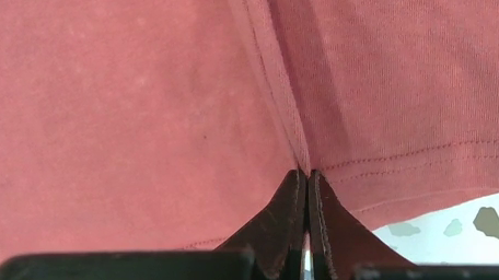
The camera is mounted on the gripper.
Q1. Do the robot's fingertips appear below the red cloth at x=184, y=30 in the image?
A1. Yes

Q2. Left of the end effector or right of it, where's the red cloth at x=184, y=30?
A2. Left

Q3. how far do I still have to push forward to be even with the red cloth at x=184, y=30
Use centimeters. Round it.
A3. 4 cm

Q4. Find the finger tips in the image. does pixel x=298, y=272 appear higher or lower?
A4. Lower

